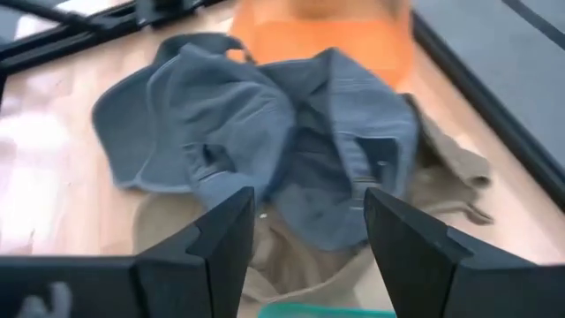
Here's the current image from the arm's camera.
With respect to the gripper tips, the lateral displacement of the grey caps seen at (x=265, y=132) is 2.8 centimeters left.
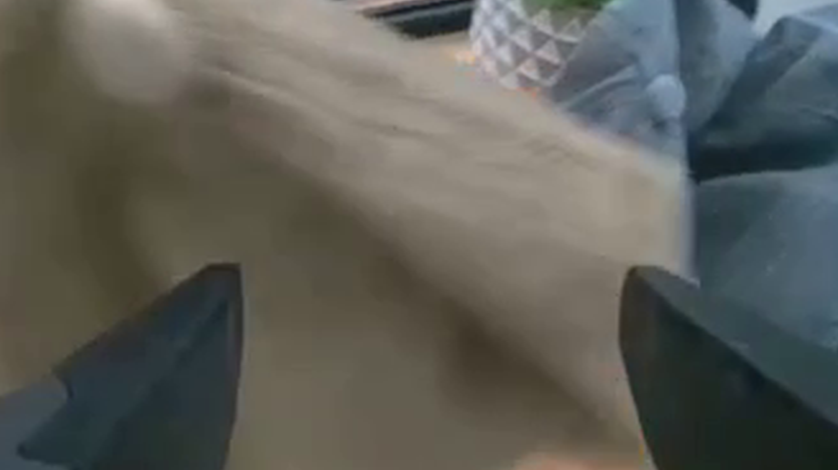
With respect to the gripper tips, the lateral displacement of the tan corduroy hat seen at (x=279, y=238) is 2.2 centimeters left.
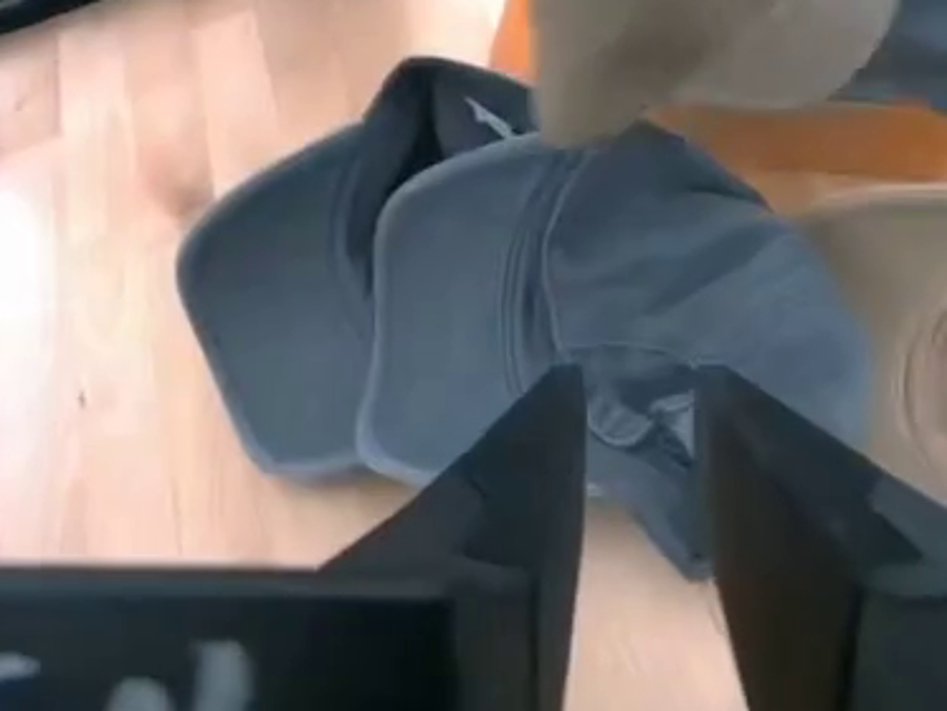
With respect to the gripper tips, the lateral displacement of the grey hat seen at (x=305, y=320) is 14.1 centimeters left.
